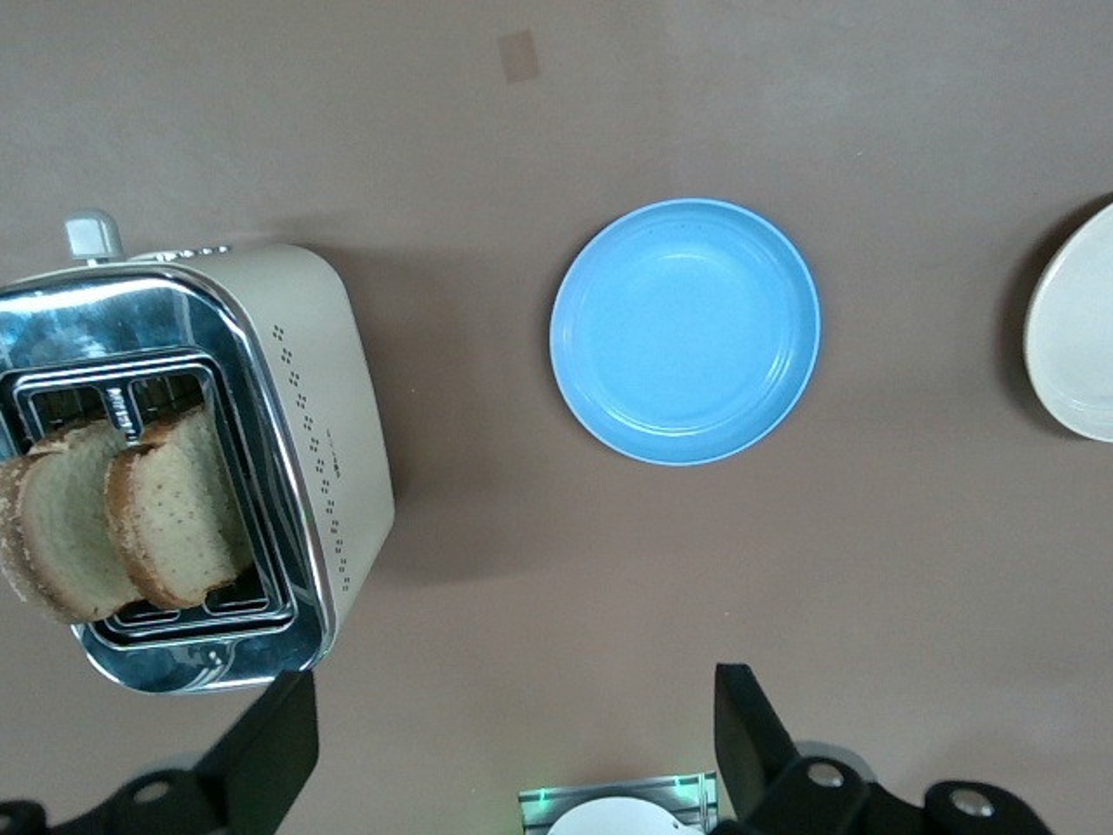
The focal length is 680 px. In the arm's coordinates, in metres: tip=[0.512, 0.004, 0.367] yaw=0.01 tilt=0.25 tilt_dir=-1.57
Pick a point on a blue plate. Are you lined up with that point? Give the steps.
Blue plate: at (686, 329)
Where the gripper would land: (547, 351)
Gap right in the picture ~ 0.104 m
Gap up in the picture ~ 0.011 m
Picture right, in the arm's axes = (cos(yaw), sin(yaw)) = (cos(0.01), sin(0.01)) = (1.000, 0.010)
Picture up, in the arm's axes = (-sin(yaw), cos(yaw)) = (-0.010, 1.000)
Move = gap right * picture right + gap up * picture up = 0.104 * (1.000, 0.010) + 0.011 * (-0.010, 1.000) = (0.104, 0.012) m
Goal = tip + move = (0.512, 0.004) + (0.104, 0.012) = (0.616, 0.016) m
Length of the move = sqrt(0.104**2 + 0.012**2) = 0.105 m
Lined up (within 0.02 m)? 0.105 >= 0.02, so no
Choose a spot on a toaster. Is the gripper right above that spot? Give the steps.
Toaster: at (249, 334)
Where the gripper would land: (547, 351)
Gap right in the picture ~ -0.146 m
Gap up in the picture ~ 0.047 m
Picture right, in the arm's axes = (cos(yaw), sin(yaw)) = (cos(0.01), sin(0.01)) = (1.000, 0.010)
Picture up, in the arm's axes = (-sin(yaw), cos(yaw)) = (-0.010, 1.000)
Move = gap right * picture right + gap up * picture up = -0.146 * (1.000, 0.010) + 0.047 * (-0.010, 1.000) = (-0.146, 0.046) m
Goal = tip + move = (0.512, 0.004) + (-0.146, 0.046) = (0.366, 0.050) m
Length of the move = sqrt((-0.146)**2 + 0.046**2) = 0.153 m
Lined up (within 0.02 m)? 0.153 >= 0.02, so no
